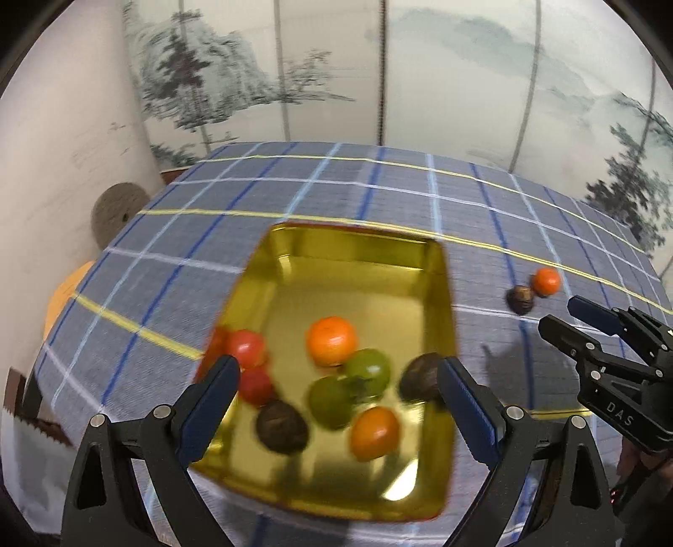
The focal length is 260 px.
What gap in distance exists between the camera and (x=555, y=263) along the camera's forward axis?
283mm

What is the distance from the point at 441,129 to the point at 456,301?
0.74 m

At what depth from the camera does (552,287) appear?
0.23 m

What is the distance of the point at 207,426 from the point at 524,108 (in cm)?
101.6

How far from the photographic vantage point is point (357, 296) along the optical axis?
25.5 cm

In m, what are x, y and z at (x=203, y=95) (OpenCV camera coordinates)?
(-0.666, -0.942, 0.896)

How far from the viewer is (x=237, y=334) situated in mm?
196

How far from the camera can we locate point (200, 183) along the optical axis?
17.53 inches

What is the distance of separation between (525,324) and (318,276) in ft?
0.77

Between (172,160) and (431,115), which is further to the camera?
(172,160)

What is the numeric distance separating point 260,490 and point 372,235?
24.7cm

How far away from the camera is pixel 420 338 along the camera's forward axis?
0.734 ft

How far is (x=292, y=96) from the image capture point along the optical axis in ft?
2.83

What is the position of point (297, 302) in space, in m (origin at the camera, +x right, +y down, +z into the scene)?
(-0.039, 0.017, 0.251)

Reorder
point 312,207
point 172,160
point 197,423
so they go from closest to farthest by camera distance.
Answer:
1. point 197,423
2. point 312,207
3. point 172,160

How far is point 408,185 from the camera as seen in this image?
0.40 meters
